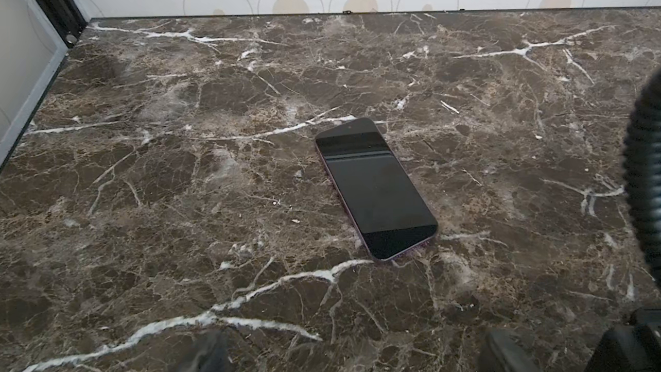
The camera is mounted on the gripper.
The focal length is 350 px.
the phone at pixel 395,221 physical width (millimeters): 69
